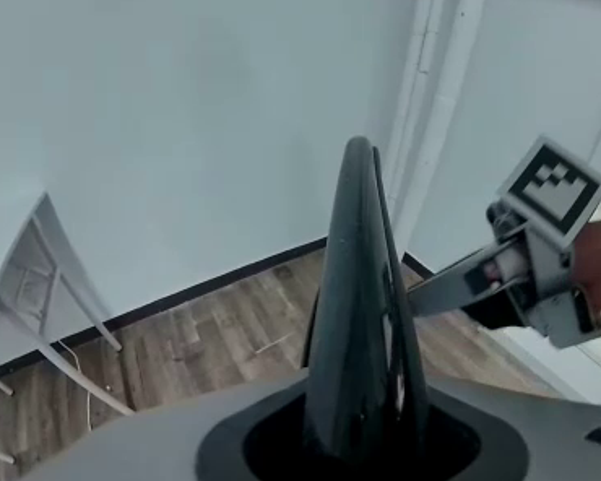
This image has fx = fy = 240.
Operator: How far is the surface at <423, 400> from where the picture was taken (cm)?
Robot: The camera sees the surface at <423, 400> at a depth of 6.6 cm.
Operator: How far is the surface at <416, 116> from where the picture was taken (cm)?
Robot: The camera sees the surface at <416, 116> at a depth of 89.2 cm.
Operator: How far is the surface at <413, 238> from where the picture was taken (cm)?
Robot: The camera sees the surface at <413, 238> at a depth of 137.9 cm.
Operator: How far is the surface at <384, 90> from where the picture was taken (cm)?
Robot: The camera sees the surface at <384, 90> at a depth of 119.6 cm.
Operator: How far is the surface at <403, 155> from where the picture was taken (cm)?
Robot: The camera sees the surface at <403, 155> at a depth of 102.0 cm.
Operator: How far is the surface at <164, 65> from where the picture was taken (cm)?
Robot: The camera sees the surface at <164, 65> at a depth of 73.3 cm.
